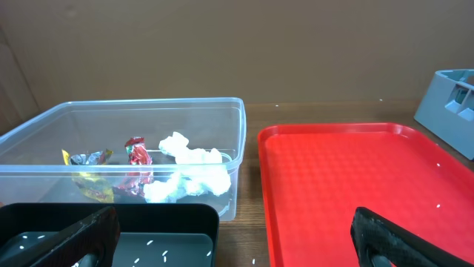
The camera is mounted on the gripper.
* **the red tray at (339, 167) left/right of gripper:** Right
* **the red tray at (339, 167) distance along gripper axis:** 248 millimeters
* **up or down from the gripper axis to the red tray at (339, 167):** Down
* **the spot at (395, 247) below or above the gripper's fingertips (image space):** Below
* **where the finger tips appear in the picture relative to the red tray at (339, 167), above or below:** Below
